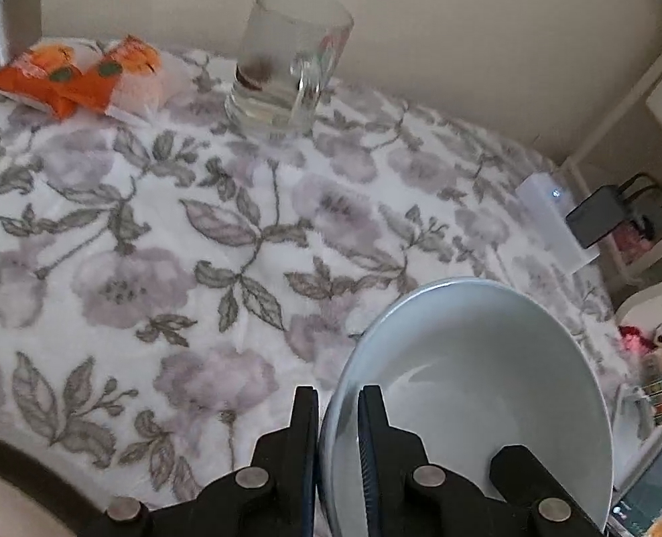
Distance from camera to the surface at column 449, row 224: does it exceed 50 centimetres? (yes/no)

No.

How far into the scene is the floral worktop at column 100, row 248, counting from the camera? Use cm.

24.1

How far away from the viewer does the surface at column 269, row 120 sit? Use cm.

33.2

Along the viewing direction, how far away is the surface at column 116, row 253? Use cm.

24.3

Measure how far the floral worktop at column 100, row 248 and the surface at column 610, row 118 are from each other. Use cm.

63.2

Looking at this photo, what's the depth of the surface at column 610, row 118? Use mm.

467

